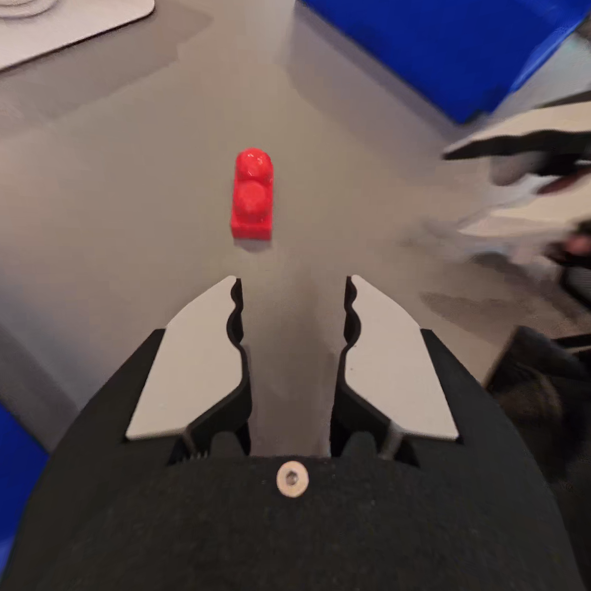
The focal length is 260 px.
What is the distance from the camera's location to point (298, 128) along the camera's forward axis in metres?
0.27

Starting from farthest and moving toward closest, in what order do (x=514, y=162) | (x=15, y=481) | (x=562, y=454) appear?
(x=562, y=454), (x=514, y=162), (x=15, y=481)

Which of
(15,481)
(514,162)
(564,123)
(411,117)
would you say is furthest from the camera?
(411,117)

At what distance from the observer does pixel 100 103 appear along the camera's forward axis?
0.785 feet

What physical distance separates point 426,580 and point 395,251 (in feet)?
0.74

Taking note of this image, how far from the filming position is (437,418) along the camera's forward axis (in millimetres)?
63

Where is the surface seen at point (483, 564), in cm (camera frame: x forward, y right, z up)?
(3.9, 2.8, -4.1)

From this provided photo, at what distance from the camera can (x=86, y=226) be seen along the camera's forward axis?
202 mm

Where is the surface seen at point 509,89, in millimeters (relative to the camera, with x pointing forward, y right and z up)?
(247, 203, 194)

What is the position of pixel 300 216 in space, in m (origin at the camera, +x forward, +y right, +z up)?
(0.233, 0.004, 0.070)

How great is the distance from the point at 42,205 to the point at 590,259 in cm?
41.0

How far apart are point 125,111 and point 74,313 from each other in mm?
190

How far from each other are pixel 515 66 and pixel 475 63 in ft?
0.11

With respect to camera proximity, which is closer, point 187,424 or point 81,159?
point 187,424

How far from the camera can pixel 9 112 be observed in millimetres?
223

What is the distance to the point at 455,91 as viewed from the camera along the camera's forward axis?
0.920 feet

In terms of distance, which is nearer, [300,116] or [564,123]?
[564,123]

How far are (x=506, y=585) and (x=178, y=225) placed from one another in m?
0.24

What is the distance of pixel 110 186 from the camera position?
21.5 cm

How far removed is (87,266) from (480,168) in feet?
1.26

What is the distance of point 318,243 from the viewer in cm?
22.7

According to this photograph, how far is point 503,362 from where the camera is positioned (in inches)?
12.65

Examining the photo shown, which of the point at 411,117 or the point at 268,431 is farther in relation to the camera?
the point at 411,117
